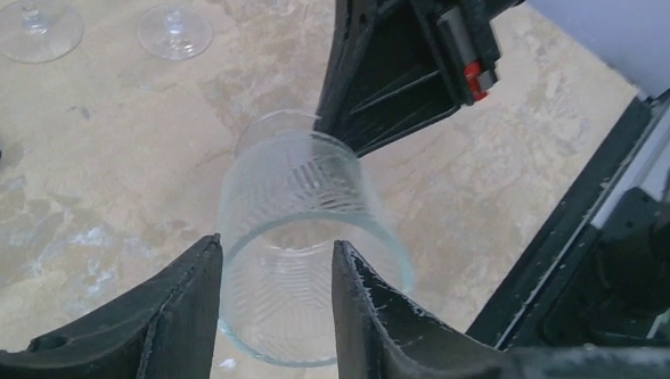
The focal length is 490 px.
Q: The spot at pixel 463,265 and the spot at pixel 454,21: which of them is farther from the lens?
A: spot at pixel 463,265
Q: Guess how far the spot at pixel 359,84 is from the lens. I need it in cm.
A: 24.1
Q: What's the range from the camera to the spot at pixel 19,5, in cm?
A: 40.8
Q: Of the spot at pixel 337,122 and the spot at pixel 64,261, which lies nearer to the camera?
A: spot at pixel 337,122
Q: What distance is the spot at pixel 643,90 from the camera at, in cm?
A: 62.7
Q: how far is it the spot at pixel 643,90 to the spot at pixel 19,5
I need it in cm.
A: 70.0
